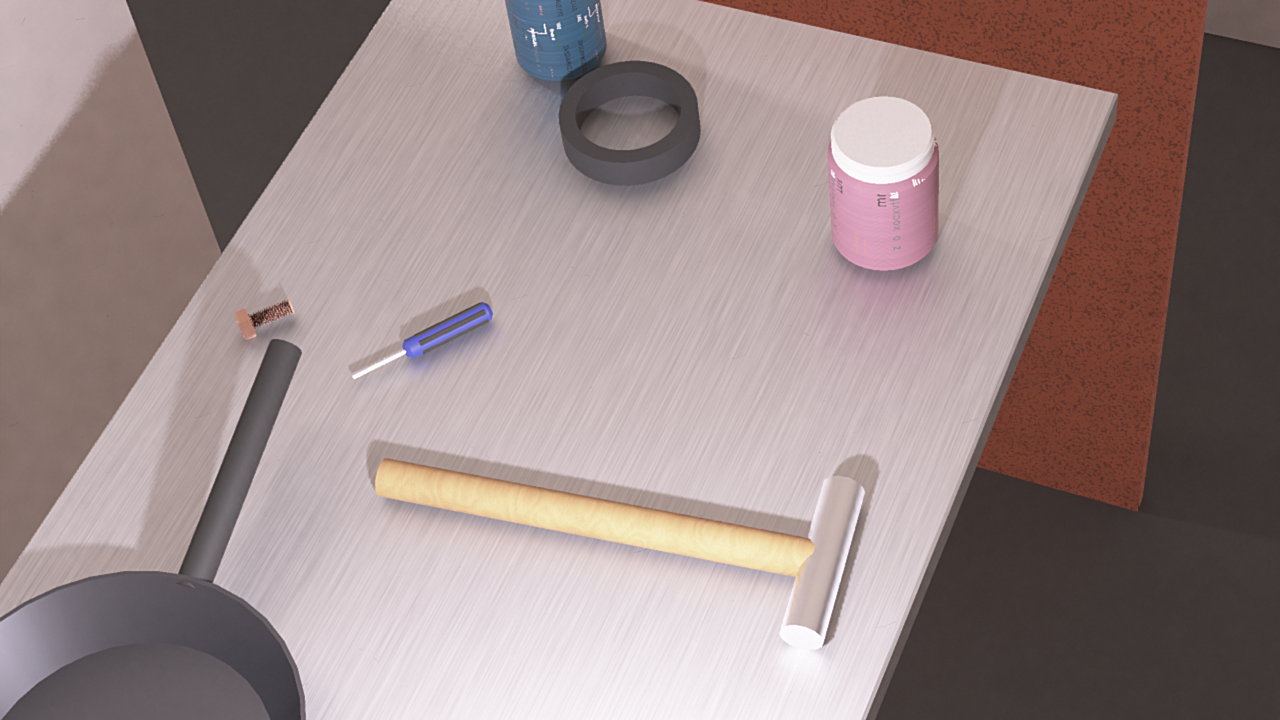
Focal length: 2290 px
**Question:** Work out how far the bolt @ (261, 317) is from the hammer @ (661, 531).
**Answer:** About 0.34 m.

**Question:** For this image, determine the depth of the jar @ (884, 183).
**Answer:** About 1.48 m.

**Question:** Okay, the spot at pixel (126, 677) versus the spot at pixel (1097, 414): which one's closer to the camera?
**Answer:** The spot at pixel (126, 677).

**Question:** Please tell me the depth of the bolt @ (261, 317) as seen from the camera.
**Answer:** About 1.56 m.

